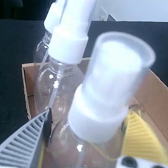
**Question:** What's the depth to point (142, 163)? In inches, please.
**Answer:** 3 inches

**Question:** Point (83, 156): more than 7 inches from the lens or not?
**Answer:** No

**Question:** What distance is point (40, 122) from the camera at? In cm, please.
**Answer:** 11 centimeters

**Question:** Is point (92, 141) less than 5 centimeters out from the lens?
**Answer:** No

